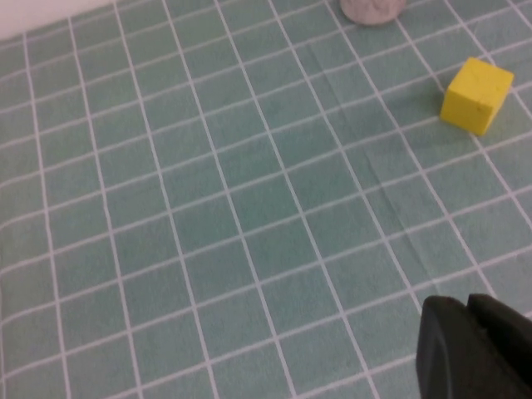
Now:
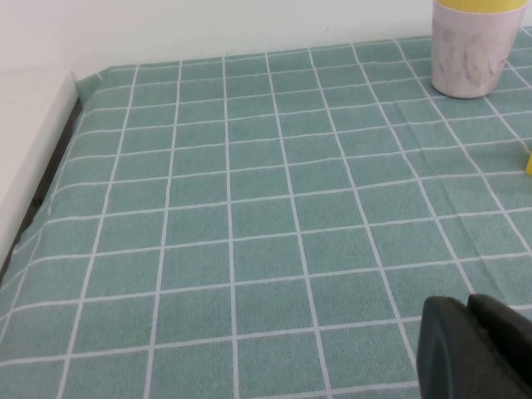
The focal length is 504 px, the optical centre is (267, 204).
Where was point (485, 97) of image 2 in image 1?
[396, 19]
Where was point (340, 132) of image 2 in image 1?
[259, 97]
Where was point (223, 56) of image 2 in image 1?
[114, 2]
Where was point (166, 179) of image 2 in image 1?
[100, 193]
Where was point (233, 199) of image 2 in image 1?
[172, 207]
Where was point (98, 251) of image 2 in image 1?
[60, 296]
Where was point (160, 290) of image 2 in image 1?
[130, 327]
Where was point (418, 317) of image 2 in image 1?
[359, 308]
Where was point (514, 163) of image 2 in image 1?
[429, 107]
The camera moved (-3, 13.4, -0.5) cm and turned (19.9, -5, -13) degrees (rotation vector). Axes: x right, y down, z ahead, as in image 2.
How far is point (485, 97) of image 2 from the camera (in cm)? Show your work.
Match in image 1: (396, 19)
Lens distortion: small
Without the rotation = (396, 19) rotated by (-19.9, 5, 13) degrees = (454, 235)
Parallax in y = 235 - 97 = 138 px
Pixels from centre = 235 - 204 = 31 px
Depth = (focal length × move down - pixels from centre × move ahead) / parallax = (504 × 13.4 - 31 × (-0.5)) / 138 = (6753.6 - (-15.5)) / 138 = 6769.1 / 138 = 49.1 cm
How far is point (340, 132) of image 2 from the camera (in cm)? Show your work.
Match in image 1: (259, 97)
Lens distortion: small
Without the rotation = (259, 97) rotated by (-19.9, 5, 13) degrees = (307, 279)
Parallax in y = 279 - 132 = 147 px
Pixels from centre = 279 - 204 = 75 px
Depth = (focal length × move down - pixels from centre × move ahead) / parallax = (504 × 13.4 - 75 × (-0.5)) / 147 = (6753.6 - (-37.5)) / 147 = 6791.1 / 147 = 46.2 cm
